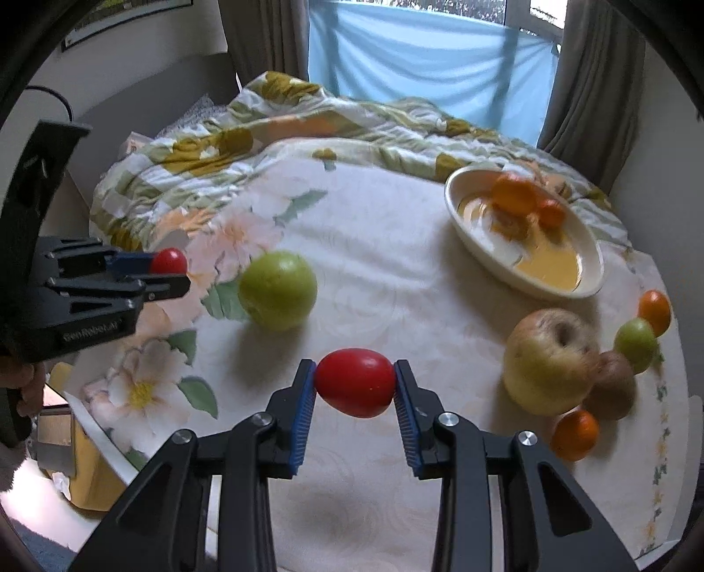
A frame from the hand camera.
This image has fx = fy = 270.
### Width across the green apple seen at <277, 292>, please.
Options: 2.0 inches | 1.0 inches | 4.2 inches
2.0 inches

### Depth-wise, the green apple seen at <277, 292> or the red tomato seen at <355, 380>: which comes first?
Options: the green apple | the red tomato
the red tomato

